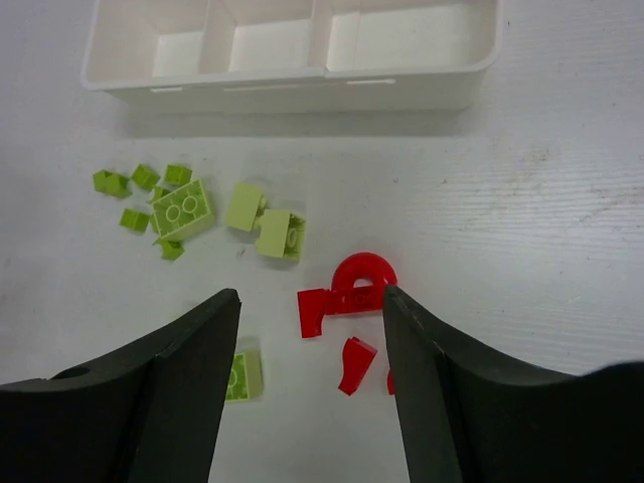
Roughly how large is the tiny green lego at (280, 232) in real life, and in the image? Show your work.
Actual size ≈ 3.1 cm
Edge pixels: (276, 256), (285, 211)
Size in pixels = √((285 − 276)² + (256 − 211)²) = 46 px
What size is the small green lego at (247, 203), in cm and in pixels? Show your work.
Actual size ≈ 3.2 cm
Edge pixels: (240, 228), (253, 185)
Size in pixels = √((253 − 240)² + (228 − 185)²) = 45 px
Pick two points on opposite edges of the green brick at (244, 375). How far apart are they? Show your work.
Actual size ≈ 3.1 cm
Edge pixels: (244, 353), (244, 400)
Size in pixels = 400 − 353 = 47 px
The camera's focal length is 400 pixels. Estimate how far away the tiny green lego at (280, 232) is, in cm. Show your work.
Depth = focal length × actual size ÷ size in pixels = 400 × 3.1 ÷ 46 = 27.0 cm
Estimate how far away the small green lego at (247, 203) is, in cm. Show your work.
Depth = focal length × actual size ÷ size in pixels = 400 × 3.2 ÷ 45 = 28.4 cm
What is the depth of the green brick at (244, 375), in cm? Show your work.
Depth = focal length × actual size ÷ size in pixels = 400 × 3.1 ÷ 47 = 26.4 cm
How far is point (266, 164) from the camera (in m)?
0.309
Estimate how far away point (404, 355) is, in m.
0.109
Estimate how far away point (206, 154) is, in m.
0.328
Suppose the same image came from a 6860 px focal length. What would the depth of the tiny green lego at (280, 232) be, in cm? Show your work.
Depth = focal length × actual size ÷ size in pixels = 6860 × 3.1 ÷ 46 = 462.3 cm
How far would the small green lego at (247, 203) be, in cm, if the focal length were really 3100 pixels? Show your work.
Depth = focal length × actual size ÷ size in pixels = 3100 × 3.2 ÷ 45 = 220.4 cm
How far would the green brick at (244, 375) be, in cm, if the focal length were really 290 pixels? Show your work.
Depth = focal length × actual size ÷ size in pixels = 290 × 3.1 ÷ 47 = 19.1 cm
